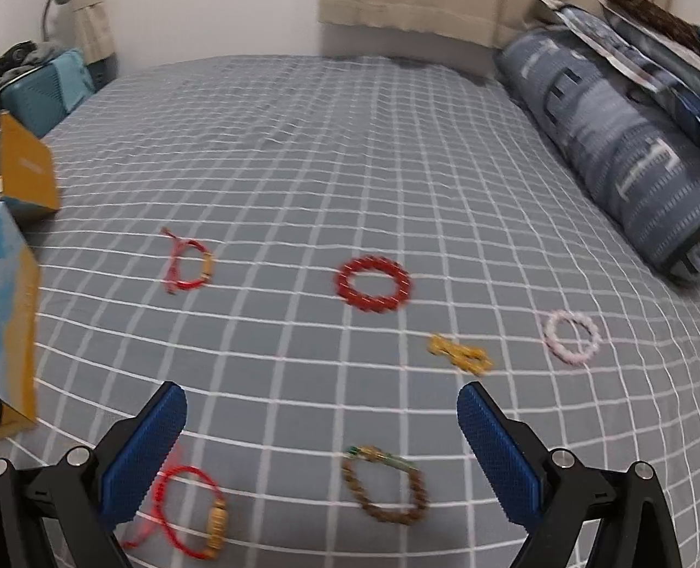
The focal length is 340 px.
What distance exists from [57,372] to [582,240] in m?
0.697

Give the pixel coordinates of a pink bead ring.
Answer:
[572, 337]

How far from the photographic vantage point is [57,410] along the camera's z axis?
0.655 ft

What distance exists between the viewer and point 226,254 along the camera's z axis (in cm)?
34.9

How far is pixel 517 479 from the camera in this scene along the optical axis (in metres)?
0.067

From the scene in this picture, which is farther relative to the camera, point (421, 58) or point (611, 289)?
point (421, 58)

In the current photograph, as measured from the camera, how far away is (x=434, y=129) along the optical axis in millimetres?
672

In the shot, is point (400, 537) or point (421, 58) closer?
point (400, 537)

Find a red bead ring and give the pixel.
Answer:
(374, 284)

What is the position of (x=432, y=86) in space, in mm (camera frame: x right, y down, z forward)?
(243, -559, 815)

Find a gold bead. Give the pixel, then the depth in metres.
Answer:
(217, 527), 0.164 metres

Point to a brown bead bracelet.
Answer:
(384, 487)

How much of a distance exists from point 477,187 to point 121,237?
0.535 meters

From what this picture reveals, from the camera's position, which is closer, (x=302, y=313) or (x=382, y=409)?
(x=382, y=409)

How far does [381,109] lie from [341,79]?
0.689 ft

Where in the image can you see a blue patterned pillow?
(632, 156)

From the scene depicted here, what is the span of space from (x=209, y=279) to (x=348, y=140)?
41.3 cm

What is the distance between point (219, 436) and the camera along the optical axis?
8.48 inches

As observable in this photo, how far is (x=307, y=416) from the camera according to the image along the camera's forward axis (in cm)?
23.4

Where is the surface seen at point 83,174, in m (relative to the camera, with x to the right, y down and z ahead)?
(-0.534, -0.229, 0.494)

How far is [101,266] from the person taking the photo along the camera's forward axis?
31.8 cm

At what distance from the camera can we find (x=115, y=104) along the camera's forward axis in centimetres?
74.7
